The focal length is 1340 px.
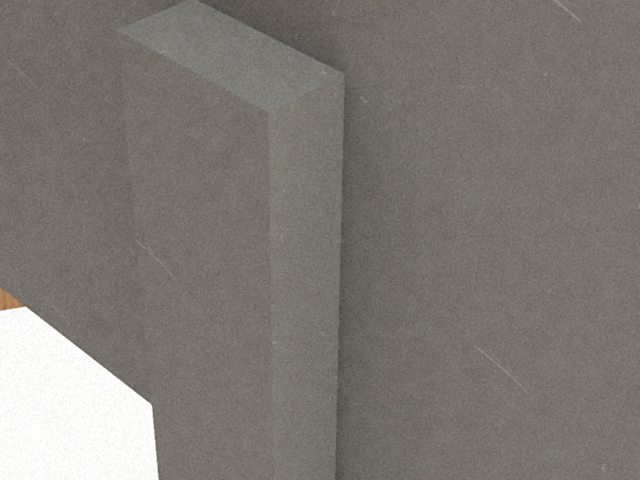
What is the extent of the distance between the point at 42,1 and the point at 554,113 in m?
0.192

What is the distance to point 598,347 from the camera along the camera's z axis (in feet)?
0.976

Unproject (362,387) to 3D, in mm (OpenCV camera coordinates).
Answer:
(12, 41, 372)

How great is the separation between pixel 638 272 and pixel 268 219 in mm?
90

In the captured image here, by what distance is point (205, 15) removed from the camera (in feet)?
1.118

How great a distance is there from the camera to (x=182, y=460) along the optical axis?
41.2 centimetres

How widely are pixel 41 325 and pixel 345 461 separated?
0.314 meters

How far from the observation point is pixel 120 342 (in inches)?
18.48

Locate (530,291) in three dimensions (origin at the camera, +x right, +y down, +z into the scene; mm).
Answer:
(48, 12, 306)

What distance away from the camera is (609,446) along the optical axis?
0.309 metres

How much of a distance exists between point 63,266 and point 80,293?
0.037 feet

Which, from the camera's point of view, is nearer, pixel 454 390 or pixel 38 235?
pixel 454 390

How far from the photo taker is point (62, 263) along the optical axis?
47.6 centimetres

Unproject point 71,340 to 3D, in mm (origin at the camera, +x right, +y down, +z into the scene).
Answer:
(-93, 37, 498)

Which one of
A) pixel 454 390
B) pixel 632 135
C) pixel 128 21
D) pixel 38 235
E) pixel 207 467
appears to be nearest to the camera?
pixel 632 135

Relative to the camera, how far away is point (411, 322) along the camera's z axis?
0.343 m

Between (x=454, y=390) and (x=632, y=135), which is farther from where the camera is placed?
(x=454, y=390)

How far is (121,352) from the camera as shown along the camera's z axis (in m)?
0.472

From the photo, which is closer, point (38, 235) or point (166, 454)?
point (166, 454)

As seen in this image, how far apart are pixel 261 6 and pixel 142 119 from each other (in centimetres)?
4.3

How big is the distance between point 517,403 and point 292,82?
95mm

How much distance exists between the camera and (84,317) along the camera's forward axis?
18.96 inches

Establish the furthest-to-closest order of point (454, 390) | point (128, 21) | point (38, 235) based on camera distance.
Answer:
point (38, 235) → point (128, 21) → point (454, 390)
